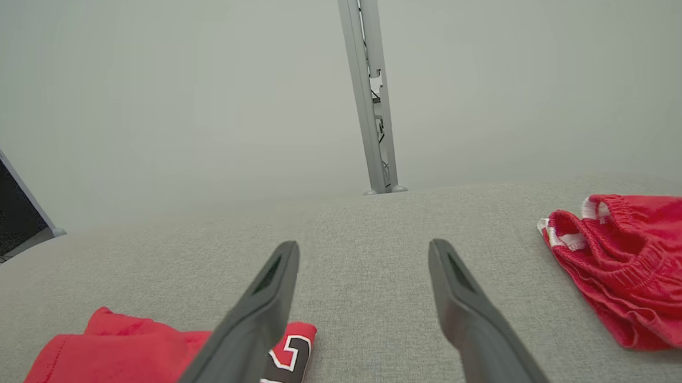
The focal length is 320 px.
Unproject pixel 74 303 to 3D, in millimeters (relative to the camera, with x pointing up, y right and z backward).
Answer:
(-131, -313, -384)

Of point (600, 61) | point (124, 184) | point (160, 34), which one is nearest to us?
point (600, 61)

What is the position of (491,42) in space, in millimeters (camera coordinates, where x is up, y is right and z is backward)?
(271, 272, -564)

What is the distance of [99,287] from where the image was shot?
0.40m

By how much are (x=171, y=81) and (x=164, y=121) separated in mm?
95

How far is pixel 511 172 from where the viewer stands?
665 mm

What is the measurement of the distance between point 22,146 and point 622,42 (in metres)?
1.33

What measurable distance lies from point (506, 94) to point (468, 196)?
31.1 cm

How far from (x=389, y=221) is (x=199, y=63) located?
539 millimetres

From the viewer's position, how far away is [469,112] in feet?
2.06

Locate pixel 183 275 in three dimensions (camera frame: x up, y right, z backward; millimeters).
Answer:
(-97, -180, -378)

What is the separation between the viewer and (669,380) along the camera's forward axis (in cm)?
16.9

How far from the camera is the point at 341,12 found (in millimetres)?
587

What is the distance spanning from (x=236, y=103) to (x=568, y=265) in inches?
25.69

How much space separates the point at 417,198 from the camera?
430 mm

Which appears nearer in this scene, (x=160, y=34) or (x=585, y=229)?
(x=585, y=229)

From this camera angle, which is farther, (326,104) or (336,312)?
(326,104)

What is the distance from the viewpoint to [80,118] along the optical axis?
2.505 feet

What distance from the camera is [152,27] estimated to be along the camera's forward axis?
647mm

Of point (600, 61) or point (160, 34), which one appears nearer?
point (600, 61)

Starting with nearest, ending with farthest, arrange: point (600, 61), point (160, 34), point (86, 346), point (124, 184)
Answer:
point (86, 346) < point (600, 61) < point (160, 34) < point (124, 184)

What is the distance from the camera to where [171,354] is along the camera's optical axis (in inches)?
8.93

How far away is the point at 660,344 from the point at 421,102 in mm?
535
